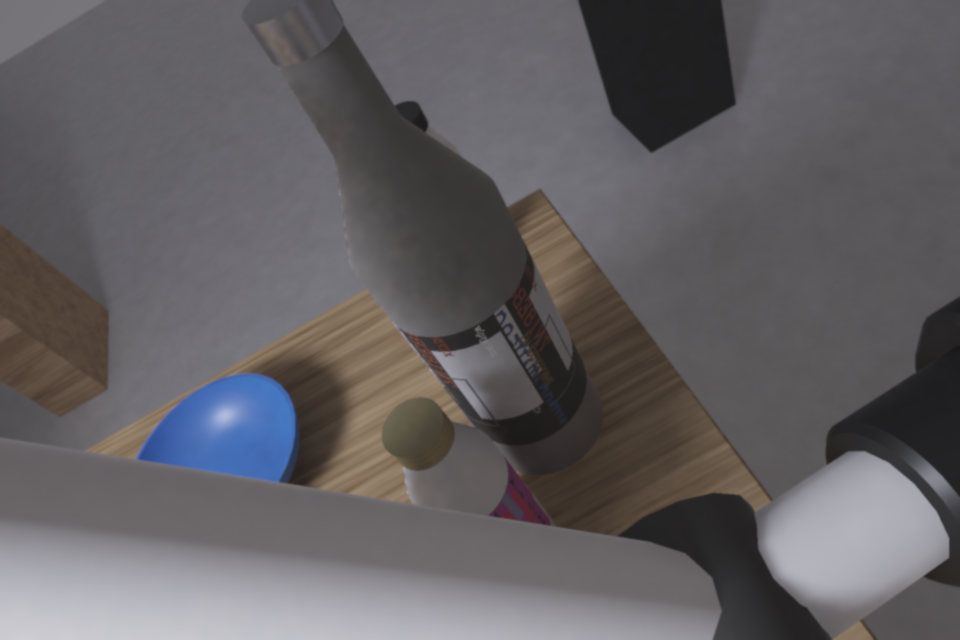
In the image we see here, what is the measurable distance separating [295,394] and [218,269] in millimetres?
1694

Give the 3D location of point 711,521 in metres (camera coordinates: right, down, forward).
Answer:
(0.071, 0.061, 0.224)

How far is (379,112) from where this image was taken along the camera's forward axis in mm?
278

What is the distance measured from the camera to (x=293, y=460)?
489mm

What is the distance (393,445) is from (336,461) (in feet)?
0.679

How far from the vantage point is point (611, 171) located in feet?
5.772

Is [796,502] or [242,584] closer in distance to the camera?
[242,584]

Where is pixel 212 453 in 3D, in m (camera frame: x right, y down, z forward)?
(-0.203, 0.101, 0.557)

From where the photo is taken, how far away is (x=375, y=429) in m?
0.518

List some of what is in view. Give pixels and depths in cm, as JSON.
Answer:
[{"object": "bottle", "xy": [437, 249], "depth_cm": 30.4}]

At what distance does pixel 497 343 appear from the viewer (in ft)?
1.142

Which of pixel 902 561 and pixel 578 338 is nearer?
pixel 902 561

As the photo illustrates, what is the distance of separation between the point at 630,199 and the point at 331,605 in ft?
5.249

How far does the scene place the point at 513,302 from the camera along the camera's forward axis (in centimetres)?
34.0

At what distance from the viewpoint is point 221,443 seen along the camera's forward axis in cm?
55.9

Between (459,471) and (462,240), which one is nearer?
(462,240)

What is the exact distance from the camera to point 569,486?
436 mm

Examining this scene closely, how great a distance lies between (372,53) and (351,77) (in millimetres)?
2472
